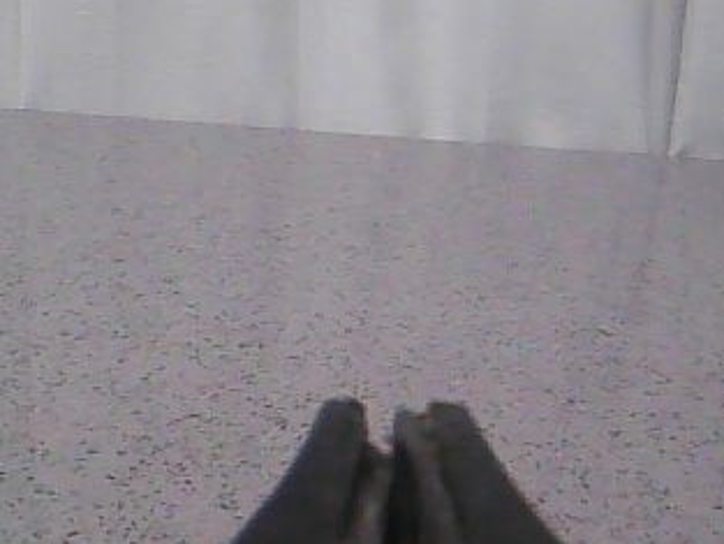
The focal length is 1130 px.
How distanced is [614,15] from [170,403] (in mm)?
493

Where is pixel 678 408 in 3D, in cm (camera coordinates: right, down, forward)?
(11.1, 4.8, 39.7)

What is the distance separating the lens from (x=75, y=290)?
1.542 ft

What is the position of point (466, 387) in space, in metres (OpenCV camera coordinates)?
(0.037, 0.041, 0.402)

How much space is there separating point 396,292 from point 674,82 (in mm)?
374

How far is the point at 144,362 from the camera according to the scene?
0.409 metres

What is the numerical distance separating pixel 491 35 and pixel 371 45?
8.2 centimetres

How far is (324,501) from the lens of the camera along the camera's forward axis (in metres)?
0.095

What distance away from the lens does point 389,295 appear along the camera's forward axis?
484 mm

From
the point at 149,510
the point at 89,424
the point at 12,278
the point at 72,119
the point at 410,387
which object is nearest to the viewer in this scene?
the point at 149,510

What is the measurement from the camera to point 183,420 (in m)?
0.369

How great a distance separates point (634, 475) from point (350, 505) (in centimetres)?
27.3

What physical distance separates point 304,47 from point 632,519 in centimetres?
50.3

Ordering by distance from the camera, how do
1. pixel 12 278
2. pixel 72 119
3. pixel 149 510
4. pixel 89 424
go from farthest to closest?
pixel 72 119
pixel 12 278
pixel 89 424
pixel 149 510

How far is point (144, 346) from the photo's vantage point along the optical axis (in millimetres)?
422

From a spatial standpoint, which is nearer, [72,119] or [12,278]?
[12,278]

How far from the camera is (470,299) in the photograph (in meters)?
0.487

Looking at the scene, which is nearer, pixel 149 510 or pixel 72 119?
pixel 149 510

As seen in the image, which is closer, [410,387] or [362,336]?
[410,387]

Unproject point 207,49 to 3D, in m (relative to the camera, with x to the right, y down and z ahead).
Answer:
(-0.104, -0.150, 0.763)

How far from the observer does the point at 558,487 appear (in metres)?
0.341

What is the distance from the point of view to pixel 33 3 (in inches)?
29.60

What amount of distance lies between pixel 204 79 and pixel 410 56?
14.1cm
